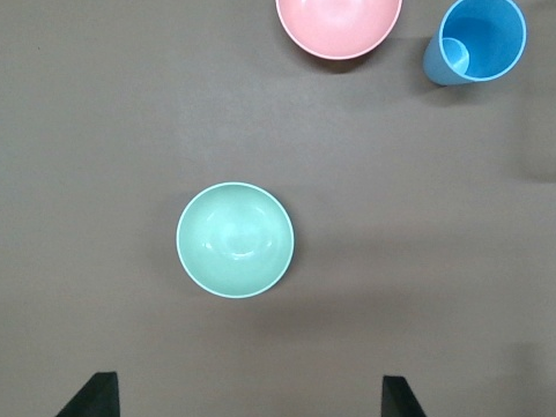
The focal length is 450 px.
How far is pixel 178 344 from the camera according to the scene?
0.581 metres

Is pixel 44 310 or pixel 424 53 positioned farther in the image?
pixel 44 310

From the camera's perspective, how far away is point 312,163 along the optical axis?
55.2 cm

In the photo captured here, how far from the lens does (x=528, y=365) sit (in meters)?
0.566

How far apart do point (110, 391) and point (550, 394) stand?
621 mm

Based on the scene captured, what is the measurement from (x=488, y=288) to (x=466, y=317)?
4.6 centimetres

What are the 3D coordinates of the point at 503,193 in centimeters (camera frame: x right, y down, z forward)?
(27.7, -1.8, 54.6)

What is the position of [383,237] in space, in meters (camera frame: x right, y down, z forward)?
(0.131, 0.037, 0.557)

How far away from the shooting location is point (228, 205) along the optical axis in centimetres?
54.4

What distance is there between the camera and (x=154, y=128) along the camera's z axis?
1.820 feet

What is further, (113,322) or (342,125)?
(113,322)

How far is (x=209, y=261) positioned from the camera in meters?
0.546

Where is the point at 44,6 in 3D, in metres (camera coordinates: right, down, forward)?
(-0.281, -0.243, 0.544)

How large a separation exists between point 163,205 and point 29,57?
0.241 meters

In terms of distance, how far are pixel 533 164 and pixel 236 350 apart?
1.442 ft

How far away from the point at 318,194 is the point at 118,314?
302 mm

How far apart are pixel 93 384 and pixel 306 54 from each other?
0.476 meters

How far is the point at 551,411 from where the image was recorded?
571mm

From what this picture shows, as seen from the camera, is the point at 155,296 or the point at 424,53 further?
the point at 155,296

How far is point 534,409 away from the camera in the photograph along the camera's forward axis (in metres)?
0.571

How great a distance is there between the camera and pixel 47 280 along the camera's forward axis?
0.578m
